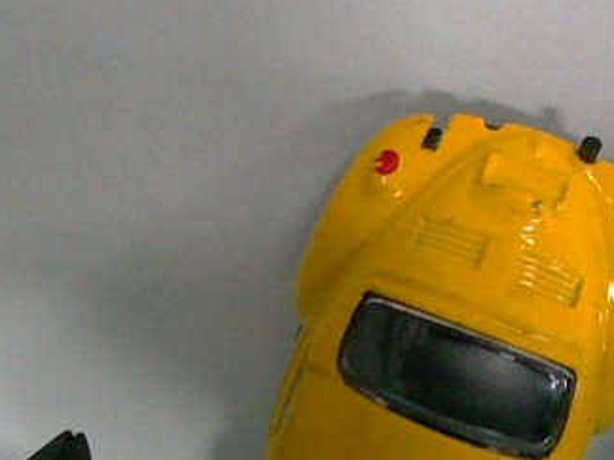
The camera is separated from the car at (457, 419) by 8 centimeters.
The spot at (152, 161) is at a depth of 12 centimeters.
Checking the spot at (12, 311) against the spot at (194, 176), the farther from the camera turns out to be the spot at (12, 311).
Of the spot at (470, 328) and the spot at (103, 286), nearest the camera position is the spot at (470, 328).
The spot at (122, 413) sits 16 centimeters from the camera.
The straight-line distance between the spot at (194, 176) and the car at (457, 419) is 6 centimeters.
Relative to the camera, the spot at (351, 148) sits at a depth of 11 centimeters.
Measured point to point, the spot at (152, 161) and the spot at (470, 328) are 6 centimeters apart.
